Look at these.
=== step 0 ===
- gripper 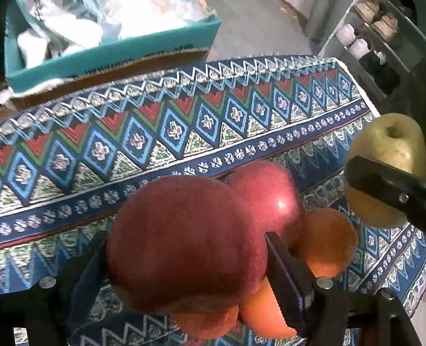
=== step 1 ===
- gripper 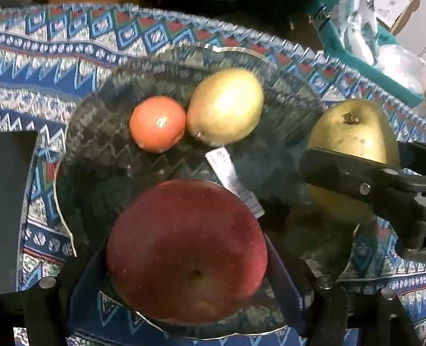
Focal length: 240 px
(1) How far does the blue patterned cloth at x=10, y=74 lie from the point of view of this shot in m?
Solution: 0.187 metres.
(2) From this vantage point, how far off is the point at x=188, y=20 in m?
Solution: 0.259 metres.
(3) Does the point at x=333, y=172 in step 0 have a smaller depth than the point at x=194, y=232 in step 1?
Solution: No.
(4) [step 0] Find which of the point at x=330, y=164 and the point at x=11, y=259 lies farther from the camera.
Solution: The point at x=330, y=164.
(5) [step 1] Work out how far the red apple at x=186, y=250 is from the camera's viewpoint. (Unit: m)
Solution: 0.082 metres.
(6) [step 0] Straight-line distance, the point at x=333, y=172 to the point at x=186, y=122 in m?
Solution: 0.187 metres.
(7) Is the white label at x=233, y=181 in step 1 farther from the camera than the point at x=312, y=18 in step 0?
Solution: No.
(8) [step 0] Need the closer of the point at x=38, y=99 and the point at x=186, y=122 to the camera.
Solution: The point at x=186, y=122.
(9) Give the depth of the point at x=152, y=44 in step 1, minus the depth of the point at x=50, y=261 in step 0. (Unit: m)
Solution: 0.097 metres.
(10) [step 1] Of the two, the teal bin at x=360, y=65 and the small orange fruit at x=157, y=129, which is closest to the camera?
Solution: The small orange fruit.
